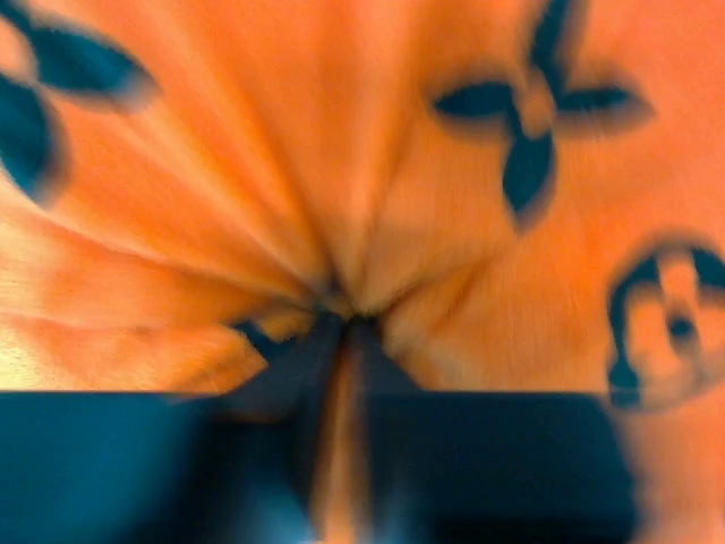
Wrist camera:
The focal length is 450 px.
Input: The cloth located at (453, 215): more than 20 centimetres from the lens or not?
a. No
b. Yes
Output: a
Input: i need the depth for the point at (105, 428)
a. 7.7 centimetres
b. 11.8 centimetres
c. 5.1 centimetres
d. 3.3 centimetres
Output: d
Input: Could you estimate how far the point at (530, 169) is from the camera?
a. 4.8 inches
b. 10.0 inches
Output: a
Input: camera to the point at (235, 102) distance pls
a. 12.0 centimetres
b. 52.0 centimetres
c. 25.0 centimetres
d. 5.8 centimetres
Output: a
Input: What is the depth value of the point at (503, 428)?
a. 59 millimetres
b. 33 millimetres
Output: b
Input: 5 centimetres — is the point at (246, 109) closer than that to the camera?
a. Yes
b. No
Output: b
